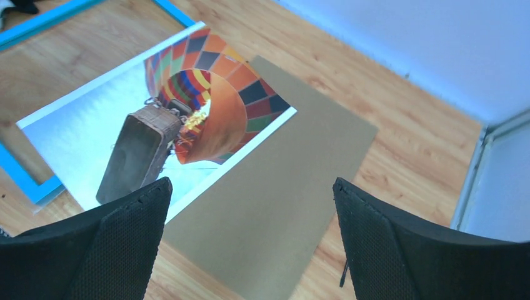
The Euclidean distance from the gripper fingertips to the brown backing board seen at (247, 231) is 0.313 m.
